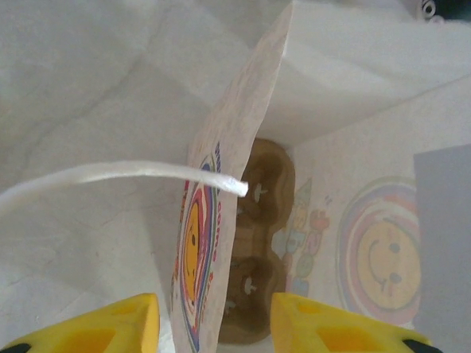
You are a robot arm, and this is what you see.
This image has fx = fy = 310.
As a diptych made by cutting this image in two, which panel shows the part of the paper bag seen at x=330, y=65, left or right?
right
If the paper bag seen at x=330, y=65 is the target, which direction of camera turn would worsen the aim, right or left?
left
